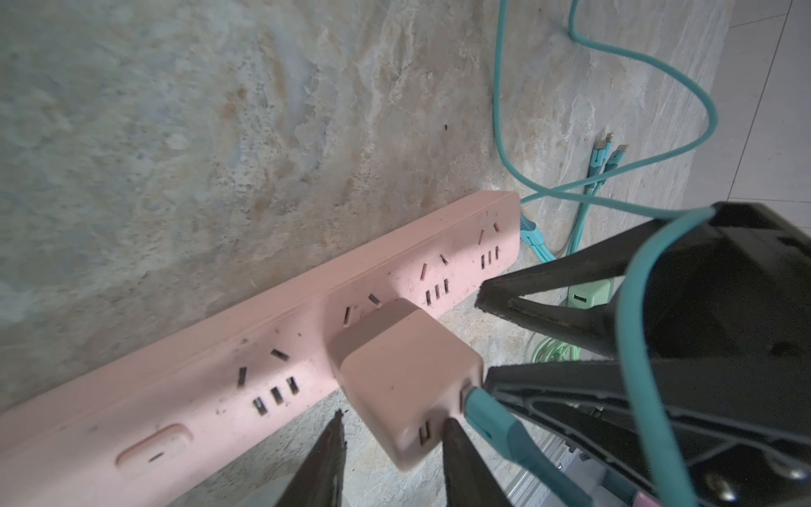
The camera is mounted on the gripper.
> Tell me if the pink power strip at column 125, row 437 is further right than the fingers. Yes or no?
no
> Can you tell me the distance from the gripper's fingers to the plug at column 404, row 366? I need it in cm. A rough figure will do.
2 centimetres
